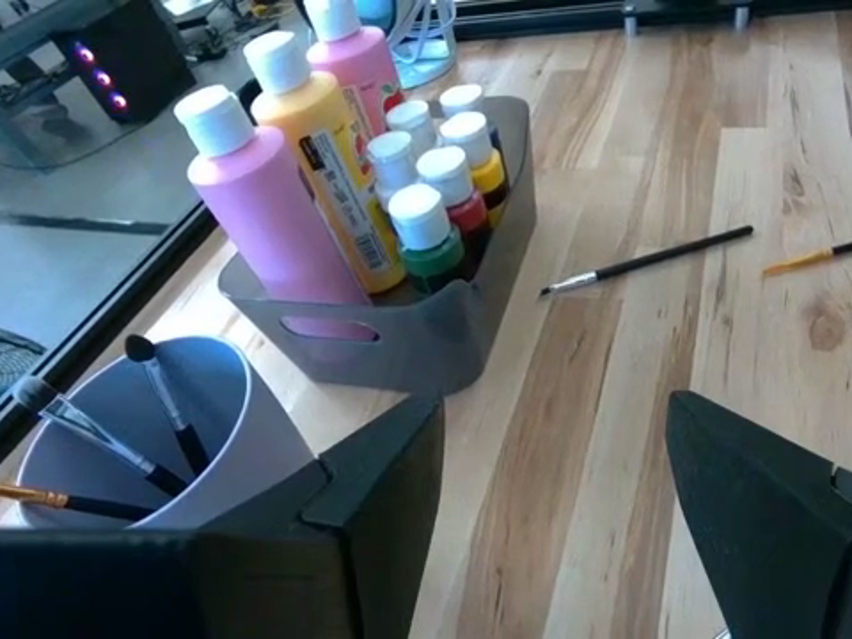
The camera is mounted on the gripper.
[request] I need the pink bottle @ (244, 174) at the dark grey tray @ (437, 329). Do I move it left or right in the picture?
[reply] Right
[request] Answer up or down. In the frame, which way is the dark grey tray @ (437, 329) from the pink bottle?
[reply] Down
